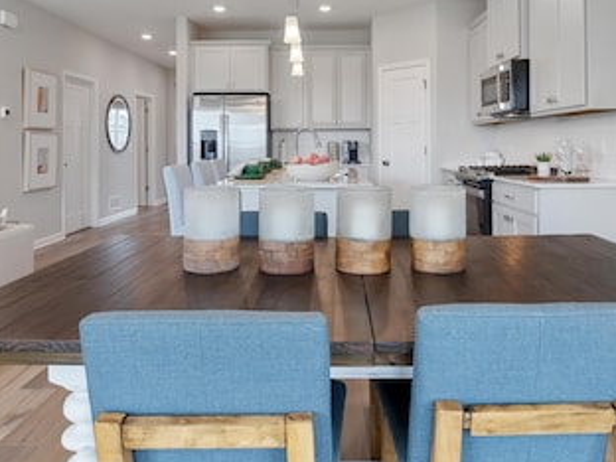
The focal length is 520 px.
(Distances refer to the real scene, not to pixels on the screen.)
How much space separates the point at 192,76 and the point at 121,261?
5351 millimetres

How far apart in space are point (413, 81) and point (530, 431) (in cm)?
525

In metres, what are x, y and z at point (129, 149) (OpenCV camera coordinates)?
(-2.83, -1.35, 8.40)

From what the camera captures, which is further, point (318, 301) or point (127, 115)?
point (127, 115)

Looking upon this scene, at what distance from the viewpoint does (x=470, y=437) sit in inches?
41.7

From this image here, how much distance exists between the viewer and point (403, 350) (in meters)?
0.99

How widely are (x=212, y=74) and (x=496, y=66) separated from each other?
3583 millimetres

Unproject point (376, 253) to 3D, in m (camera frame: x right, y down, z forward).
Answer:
(0.19, 0.05, 1.42)

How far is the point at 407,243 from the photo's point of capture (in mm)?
1818

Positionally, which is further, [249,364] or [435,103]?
[435,103]

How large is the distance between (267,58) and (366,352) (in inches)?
239

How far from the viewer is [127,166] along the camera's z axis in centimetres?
839

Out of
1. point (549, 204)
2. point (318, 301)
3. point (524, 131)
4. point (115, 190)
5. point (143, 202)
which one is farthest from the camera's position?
point (143, 202)

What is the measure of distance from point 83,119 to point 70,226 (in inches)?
55.7

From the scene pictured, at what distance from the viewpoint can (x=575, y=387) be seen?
0.96 meters

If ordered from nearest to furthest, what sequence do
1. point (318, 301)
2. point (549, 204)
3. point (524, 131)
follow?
point (318, 301) → point (549, 204) → point (524, 131)

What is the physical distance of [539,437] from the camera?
3.45 ft

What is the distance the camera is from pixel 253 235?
1.98 metres

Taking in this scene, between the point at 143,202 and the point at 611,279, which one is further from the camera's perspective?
the point at 143,202

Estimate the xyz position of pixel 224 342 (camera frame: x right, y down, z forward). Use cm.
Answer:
(-14, 18, 91)

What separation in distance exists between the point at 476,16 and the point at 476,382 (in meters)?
5.23

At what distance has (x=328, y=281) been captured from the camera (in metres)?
1.38

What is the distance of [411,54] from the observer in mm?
5726
